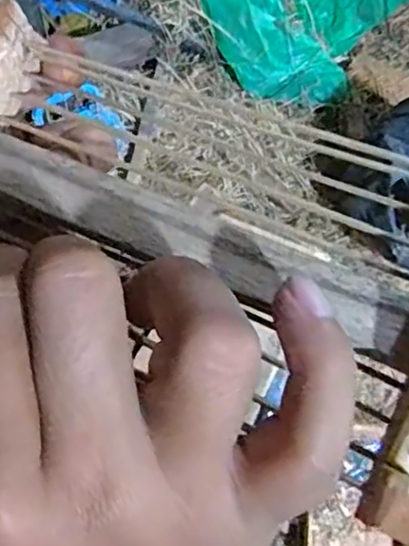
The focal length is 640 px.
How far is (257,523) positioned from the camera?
0.155 meters

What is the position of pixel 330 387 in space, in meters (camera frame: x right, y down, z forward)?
(0.026, 0.024, 0.143)

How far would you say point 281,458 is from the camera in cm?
14.6

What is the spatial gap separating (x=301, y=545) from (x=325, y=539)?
0.093 ft

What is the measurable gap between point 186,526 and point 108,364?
0.137 ft

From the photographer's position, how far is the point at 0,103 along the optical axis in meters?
0.202

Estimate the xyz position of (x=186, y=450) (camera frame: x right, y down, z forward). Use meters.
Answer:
(-0.004, 0.037, 0.138)

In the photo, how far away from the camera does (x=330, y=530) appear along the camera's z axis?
0.764 m

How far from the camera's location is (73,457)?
0.445ft

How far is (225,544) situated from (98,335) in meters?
0.060

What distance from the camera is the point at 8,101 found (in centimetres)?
20.5

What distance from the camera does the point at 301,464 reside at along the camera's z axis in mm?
143

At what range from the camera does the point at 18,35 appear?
0.197 metres

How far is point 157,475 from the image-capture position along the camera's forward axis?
0.140 metres

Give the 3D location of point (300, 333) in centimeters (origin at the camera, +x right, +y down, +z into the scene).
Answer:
(2.0, 1.3, 14.7)
